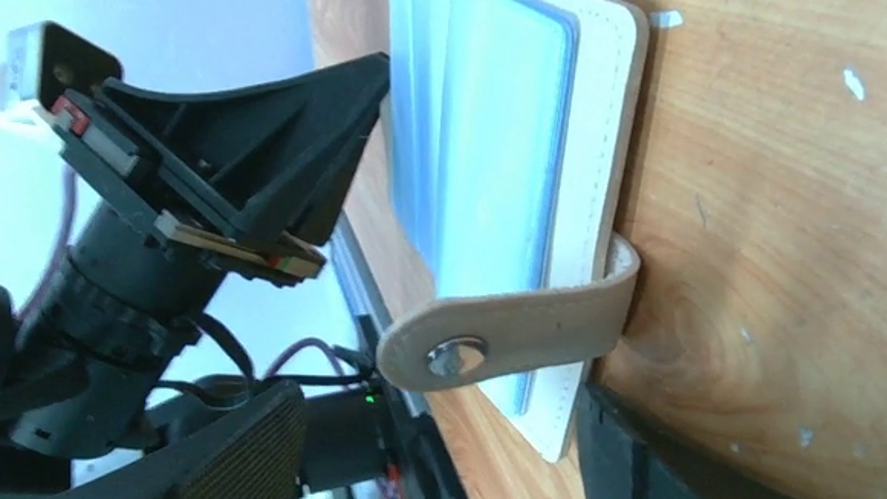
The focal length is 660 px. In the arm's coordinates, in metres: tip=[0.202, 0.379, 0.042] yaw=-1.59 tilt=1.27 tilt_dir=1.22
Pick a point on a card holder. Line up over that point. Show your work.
Card holder: at (516, 54)
Spot straight below the gripper: (554, 377)
Error right in the image: about -0.017 m
Error up in the image: about 0.070 m
Image right, in the arm's axes = (cos(yaw), sin(yaw)) = (cos(-1.59), sin(-1.59)) = (-0.019, -1.000)
Image up, in the arm's axes = (-sin(yaw), cos(yaw)) = (1.000, -0.019)
Move = error right * image right + error up * image up = -0.017 * (-0.019, -1.000) + 0.070 * (1.000, -0.019) = (0.070, 0.016) m
Goal = tip + move = (0.202, 0.379) + (0.070, 0.016) = (0.272, 0.395) m
Distance to move = sqrt(0.070^2 + 0.016^2) = 0.072 m
Lined up already (within 0.02 m)? 0.072 >= 0.02, so no
